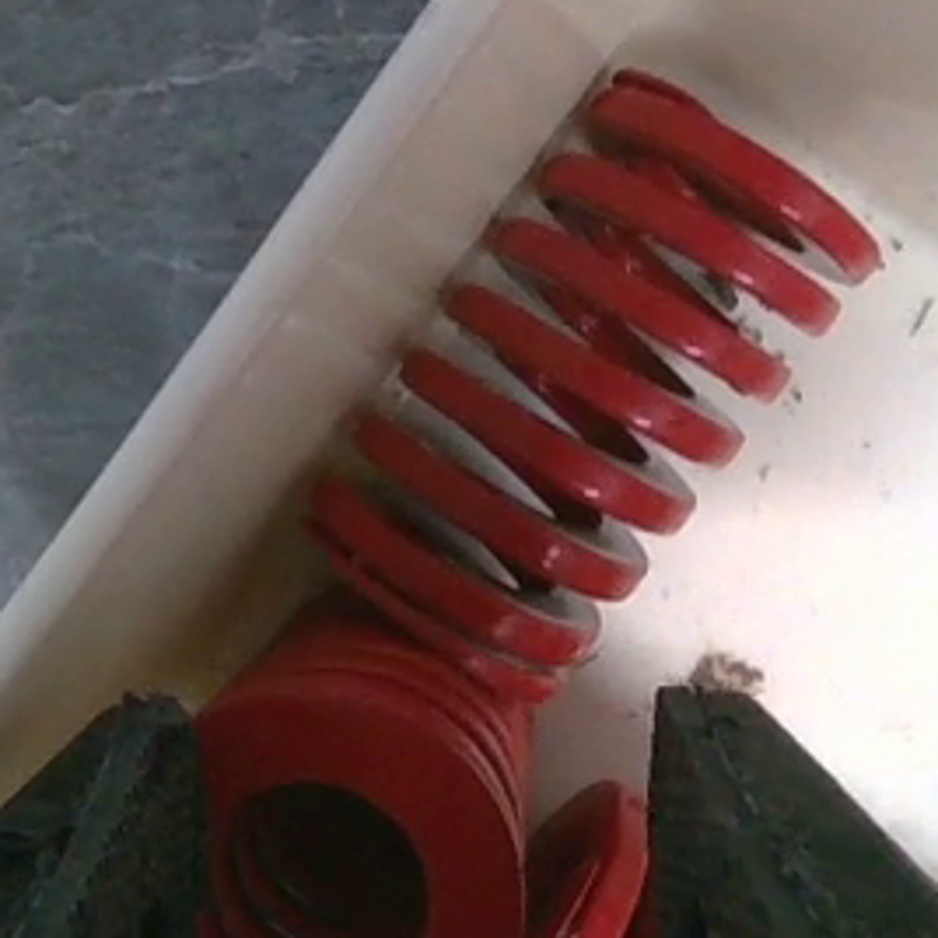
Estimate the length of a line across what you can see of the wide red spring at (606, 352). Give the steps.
Physical size ≈ 5.2 cm
Edges: (402, 628), (758, 147)
Size in the image = √((758 - 402)² + (628 - 147)²) = 598 px
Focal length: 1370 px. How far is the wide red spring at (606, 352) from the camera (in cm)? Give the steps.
Depth = focal length × physical size / size in the image = 1370 × 5.2 / 598 = 11.9 cm
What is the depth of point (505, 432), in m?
0.12
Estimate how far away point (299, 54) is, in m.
0.15
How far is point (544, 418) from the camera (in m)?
0.12
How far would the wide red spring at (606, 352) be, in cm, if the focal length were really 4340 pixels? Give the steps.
Depth = focal length × physical size / size in the image = 4340 × 5.2 / 598 = 37.7 cm
